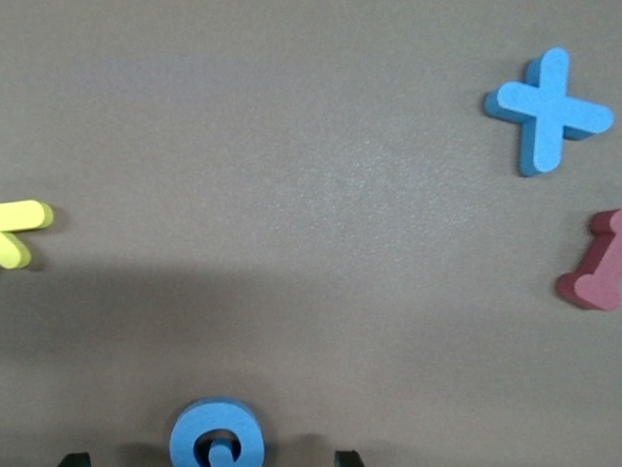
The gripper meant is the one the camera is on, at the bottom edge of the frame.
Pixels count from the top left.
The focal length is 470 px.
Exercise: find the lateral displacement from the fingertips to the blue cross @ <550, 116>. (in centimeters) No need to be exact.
right: 11 cm

